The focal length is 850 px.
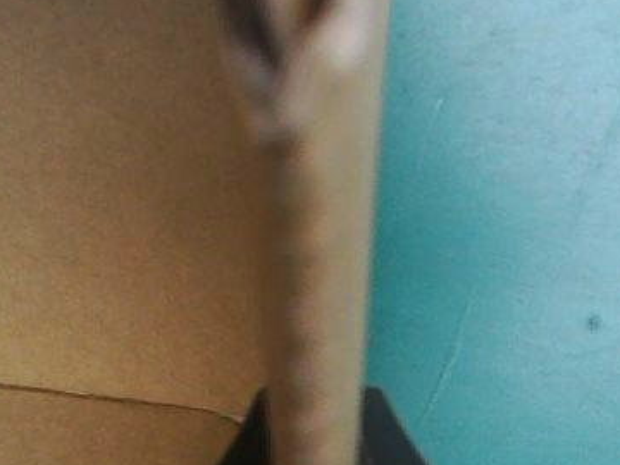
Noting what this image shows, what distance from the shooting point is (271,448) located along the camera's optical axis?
9.8cm

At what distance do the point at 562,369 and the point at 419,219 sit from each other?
5.3 centimetres

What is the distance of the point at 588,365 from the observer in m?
0.217

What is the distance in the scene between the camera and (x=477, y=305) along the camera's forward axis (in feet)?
0.713

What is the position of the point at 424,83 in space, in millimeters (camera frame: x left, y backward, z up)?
(-28, -210, 37)

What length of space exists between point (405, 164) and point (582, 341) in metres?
0.063

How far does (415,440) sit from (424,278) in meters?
0.044

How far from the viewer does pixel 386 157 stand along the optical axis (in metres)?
0.214

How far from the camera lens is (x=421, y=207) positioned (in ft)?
0.705

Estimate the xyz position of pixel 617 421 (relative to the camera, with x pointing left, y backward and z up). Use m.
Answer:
(-0.078, -0.218, -0.048)

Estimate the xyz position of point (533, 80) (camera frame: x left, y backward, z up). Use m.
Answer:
(-0.054, -0.207, 0.037)

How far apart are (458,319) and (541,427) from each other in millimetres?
36

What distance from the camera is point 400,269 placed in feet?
0.716

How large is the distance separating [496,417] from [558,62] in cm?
9.1

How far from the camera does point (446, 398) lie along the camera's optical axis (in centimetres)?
22.3

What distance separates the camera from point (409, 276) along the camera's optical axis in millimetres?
218

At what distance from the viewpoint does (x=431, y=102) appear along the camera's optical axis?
0.690 feet

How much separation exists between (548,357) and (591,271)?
0.081 feet
